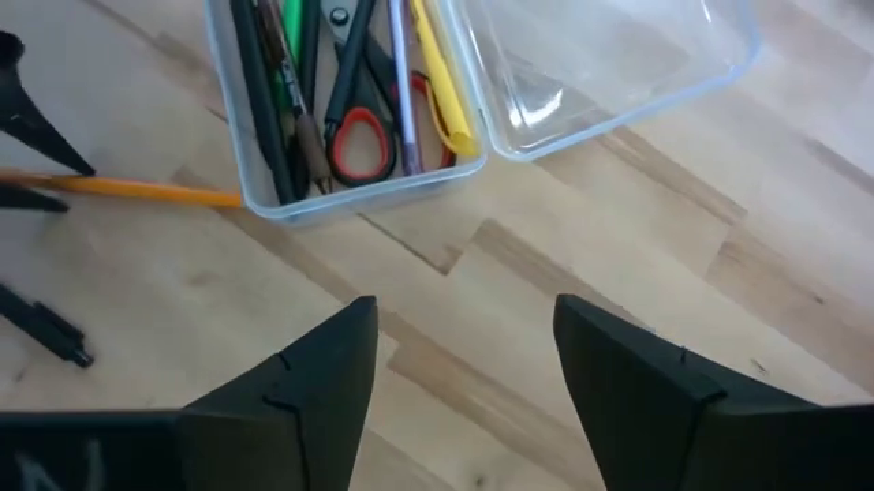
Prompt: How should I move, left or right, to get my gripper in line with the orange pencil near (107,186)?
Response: Left, as far as I can tell.

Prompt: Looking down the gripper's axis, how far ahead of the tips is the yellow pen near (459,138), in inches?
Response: 6.0 in.

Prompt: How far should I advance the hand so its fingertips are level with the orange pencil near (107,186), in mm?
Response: About 136 mm, forward only.

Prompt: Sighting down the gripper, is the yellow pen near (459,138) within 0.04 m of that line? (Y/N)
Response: Y

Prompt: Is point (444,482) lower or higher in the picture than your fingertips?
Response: In the picture, point (444,482) appears lower than the fingertips.

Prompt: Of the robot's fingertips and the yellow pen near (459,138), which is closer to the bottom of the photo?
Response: The robot's fingertips are nearer the bottom of the photo than the yellow pen near (459,138).

